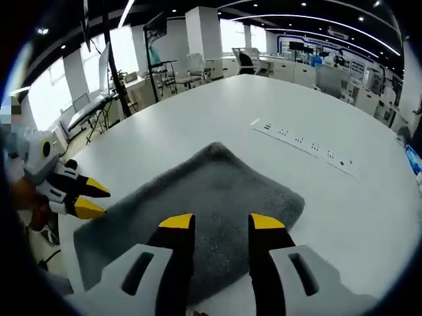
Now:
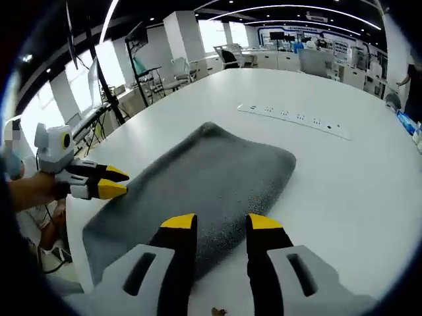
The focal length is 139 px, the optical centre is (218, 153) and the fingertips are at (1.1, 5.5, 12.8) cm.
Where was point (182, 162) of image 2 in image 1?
[185, 185]
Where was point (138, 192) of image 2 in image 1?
[132, 209]
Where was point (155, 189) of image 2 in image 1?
[151, 209]
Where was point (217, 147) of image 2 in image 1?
[225, 174]
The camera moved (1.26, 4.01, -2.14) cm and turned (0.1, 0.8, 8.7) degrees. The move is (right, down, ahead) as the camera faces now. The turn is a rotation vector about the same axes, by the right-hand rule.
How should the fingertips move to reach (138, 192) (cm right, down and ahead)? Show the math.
Same point in image 1: (132, 209)
Lens distortion: too large to triangulate
Estimated depth ≈ 17.3 cm
Right of the camera ≈ -11.6 cm
Down from the camera ≈ 5.8 cm
Offset = (right, down, depth) - fingertips = (-11.6, 5.8, 17.3) - (1.1, 5.5, 12.8) = (-12.7, 0.3, 4.5) cm
Between the fingers? no
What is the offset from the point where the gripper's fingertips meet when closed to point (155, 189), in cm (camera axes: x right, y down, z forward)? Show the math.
Same point in image 1: (151, 209)
Lens distortion: too large to triangulate
Estimated depth ≈ 17.7 cm
Right of the camera ≈ -8.9 cm
Down from the camera ≈ 5.1 cm
Offset = (right, down, depth) - fingertips = (-8.9, 5.1, 17.7) - (1.1, 5.5, 12.8) = (-10.0, -0.4, 4.9) cm
Between the fingers? no
